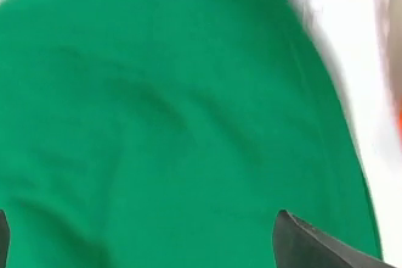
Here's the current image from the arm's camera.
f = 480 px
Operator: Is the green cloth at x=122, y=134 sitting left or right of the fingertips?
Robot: left
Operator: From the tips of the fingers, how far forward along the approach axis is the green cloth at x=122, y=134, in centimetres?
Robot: approx. 21.5 centimetres
